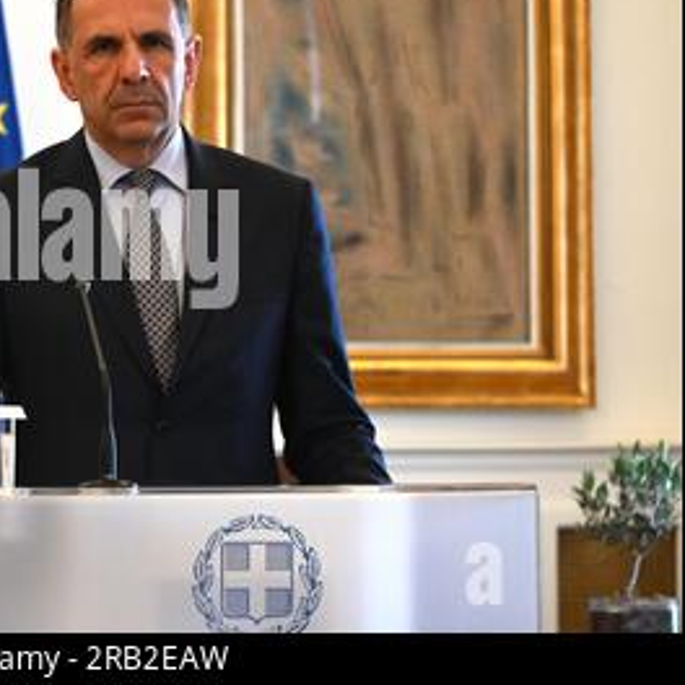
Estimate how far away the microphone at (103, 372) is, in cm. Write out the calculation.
Edges: (75, 285), (120, 487)
True size parallel to the image plane ≈ 23.5 cm
Apparent size = sqrt((120 - 75)^2 + (487 - 285)^2) = 207 px
Focal length ≈ 4020 px
Distance = focal length * true size / apparent size = 4020 * 23.5 / 207 = 456.4 cm
